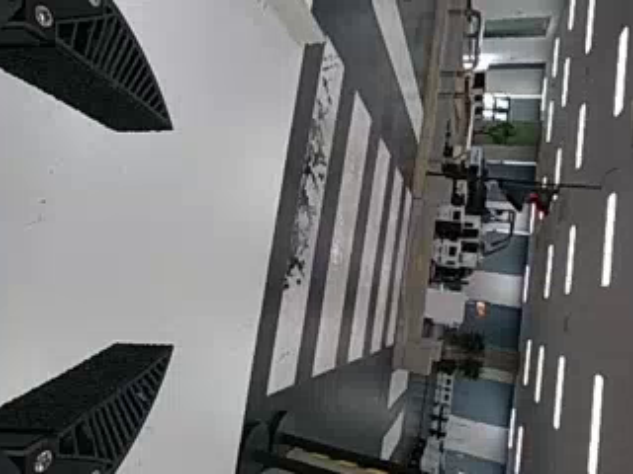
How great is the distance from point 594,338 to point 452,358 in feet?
28.831

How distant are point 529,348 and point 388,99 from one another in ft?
32.457

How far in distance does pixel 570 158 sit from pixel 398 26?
608.7 cm

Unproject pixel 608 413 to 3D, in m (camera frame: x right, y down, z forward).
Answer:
(3.416, 2.075, 4.941)

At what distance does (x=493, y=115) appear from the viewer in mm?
13684

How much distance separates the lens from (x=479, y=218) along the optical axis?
9786 millimetres

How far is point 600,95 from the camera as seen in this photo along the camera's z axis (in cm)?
699.3

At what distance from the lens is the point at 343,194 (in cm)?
341.8

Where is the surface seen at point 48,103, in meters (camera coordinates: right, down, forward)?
(-0.201, -0.100, 0.323)

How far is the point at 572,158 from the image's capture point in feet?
27.646

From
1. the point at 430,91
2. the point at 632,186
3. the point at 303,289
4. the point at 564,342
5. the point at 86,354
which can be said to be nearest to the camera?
the point at 86,354

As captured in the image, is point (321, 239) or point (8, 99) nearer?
point (8, 99)

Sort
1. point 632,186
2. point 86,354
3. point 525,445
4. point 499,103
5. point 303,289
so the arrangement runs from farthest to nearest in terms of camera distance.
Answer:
point 499,103 > point 525,445 > point 632,186 > point 303,289 > point 86,354

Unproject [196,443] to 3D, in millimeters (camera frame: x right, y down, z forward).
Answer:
(-152, 263, 547)

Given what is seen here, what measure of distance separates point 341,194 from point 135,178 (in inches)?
117.07

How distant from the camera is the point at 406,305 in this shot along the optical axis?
6749 mm

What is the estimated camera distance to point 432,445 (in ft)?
40.276

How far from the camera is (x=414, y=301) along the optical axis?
7106 millimetres

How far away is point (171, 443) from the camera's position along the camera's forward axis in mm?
499

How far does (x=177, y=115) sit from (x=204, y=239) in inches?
5.84

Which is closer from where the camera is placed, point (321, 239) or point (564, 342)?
point (321, 239)

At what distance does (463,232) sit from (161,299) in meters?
9.705

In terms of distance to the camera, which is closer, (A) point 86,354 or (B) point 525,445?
(A) point 86,354
